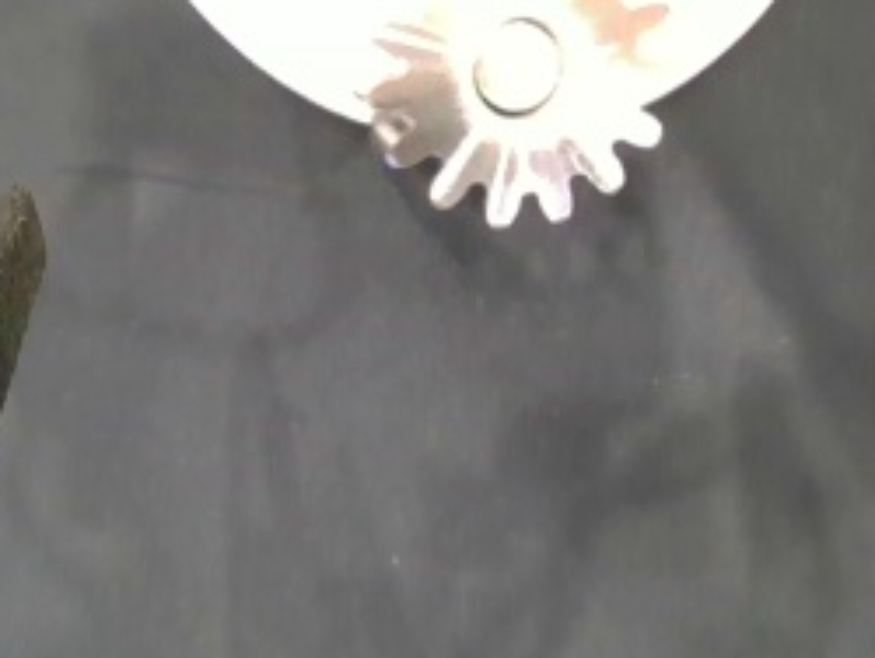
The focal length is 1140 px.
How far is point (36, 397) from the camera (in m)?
0.221
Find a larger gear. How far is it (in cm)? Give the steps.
Pixel: (505, 106)
Edge pixels: (379, 144), (625, 75)
Span in the image = sqrt((625 - 379)^2 + (144 - 75)^2) = 255 px
Actual span: about 4.3 cm
Depth = focal length * actual span / span in the image = 1140 * 4.3 / 255 = 19.2 cm
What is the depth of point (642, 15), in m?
0.190
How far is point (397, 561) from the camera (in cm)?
24.0
